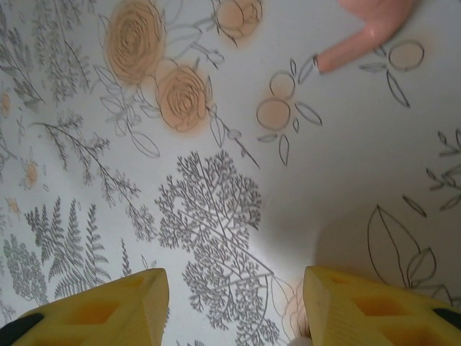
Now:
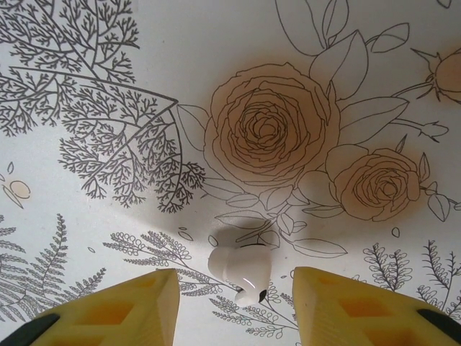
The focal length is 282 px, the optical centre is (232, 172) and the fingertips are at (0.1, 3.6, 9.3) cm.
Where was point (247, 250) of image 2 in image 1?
out of view
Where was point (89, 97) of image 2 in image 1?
[215, 245]
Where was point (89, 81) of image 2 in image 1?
[219, 236]
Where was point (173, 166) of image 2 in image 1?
[257, 316]
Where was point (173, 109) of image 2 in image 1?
[268, 278]
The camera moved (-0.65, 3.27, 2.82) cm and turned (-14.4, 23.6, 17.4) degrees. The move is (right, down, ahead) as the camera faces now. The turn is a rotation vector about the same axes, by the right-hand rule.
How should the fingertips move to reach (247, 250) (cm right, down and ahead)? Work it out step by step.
In image 1: out of view, so can't triangulate
Depth: about 10.0 cm
Right of the camera = (x - centre x) * depth / focal length = (247 - 232) * 10.0 / 282 = 0.5 cm
Down from the camera = (y - centre y) * depth / focal length = (250 - 172) * 10.0 / 282 = 2.8 cm
Offset = (right, down, depth) - fingertips = (0.5, 2.8, 10.0) - (0.1, 3.6, 9.3) = (0.4, -0.8, 0.7) cm
Is that point where the fingertips would close? maybe
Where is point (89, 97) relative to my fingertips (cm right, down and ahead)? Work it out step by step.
In image 1: (215, 245)
Lens distortion: small
With the camera's turn undone = (215, 245) rotated by (14.4, -23.6, -17.4) degrees = (107, 197)
Shift in y = 197 - 97 = 100 px
Pixels from centre = 197 - 172 = 25 px
Depth = (focal length * move down - pixels from centre * move ahead) / shift = (282 * 3.27 - 25 * 2.82) / 100 = (922.14 - 70.5) / 100 = 851.64 / 100 = 8.5 cm
Right of the camera = (x - centre x) * depth / focal length = (89 - 232) * 8.5 / 282 = -4.3 cm
Down from the camera = (y - centre y) * depth / focal length = (97 - 172) * 8.5 / 282 = -2.3 cm
Offset = (right, down, depth) - fingertips = (-4.3, -2.3, 8.5) - (0.1, 3.6, 9.3) = (-4.4, -5.9, -0.8) cm
Is that point where the fingertips would close? no
